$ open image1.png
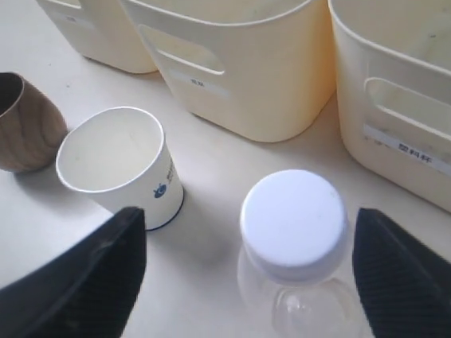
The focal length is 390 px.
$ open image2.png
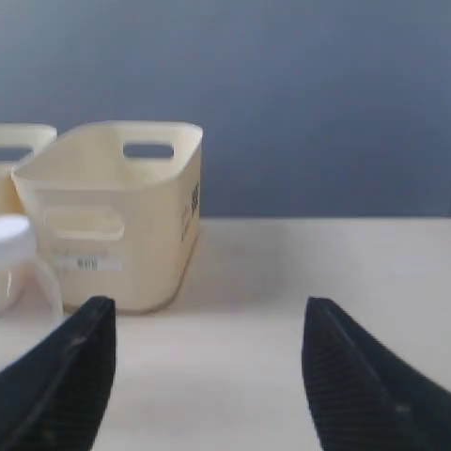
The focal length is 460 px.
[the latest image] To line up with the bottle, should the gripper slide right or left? left
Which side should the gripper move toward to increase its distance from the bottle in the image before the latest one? left
